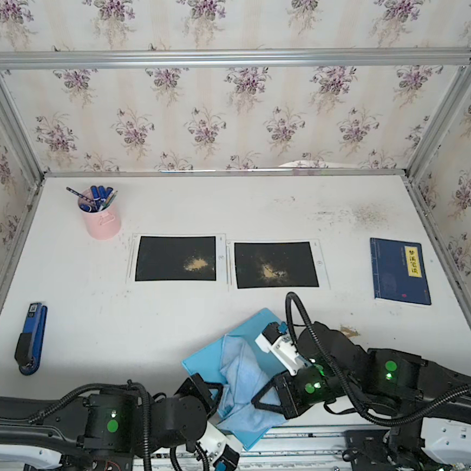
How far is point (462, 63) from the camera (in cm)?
98.3
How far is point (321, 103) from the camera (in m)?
1.11
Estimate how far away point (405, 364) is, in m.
0.56
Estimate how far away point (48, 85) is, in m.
1.04
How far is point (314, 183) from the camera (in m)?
1.25
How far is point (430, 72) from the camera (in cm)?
103.5
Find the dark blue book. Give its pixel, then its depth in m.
(399, 275), 1.003 m
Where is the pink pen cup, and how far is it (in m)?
(104, 223), 1.019 m
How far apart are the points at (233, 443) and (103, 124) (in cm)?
88.6
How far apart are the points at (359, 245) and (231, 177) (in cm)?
43.1
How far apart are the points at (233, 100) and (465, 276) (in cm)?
78.7
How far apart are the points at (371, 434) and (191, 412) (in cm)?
42.8
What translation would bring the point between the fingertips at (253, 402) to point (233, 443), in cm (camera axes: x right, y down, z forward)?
-3.9, 3.7, -6.2
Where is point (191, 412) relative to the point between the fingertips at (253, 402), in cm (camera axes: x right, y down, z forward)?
-10.1, -6.2, -15.8
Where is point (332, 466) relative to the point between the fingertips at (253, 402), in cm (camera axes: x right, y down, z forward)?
15.2, 13.8, 3.5
